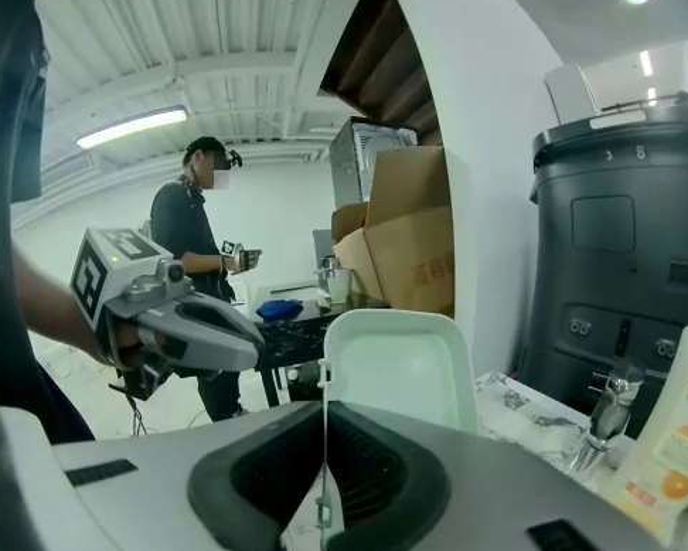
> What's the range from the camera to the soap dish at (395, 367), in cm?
12.5 centimeters
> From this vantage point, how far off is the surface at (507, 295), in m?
0.698 meters
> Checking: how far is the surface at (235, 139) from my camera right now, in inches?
102.1 inches
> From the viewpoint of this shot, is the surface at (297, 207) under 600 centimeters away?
Yes
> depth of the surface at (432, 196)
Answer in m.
0.788 meters
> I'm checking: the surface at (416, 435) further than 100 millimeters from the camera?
No
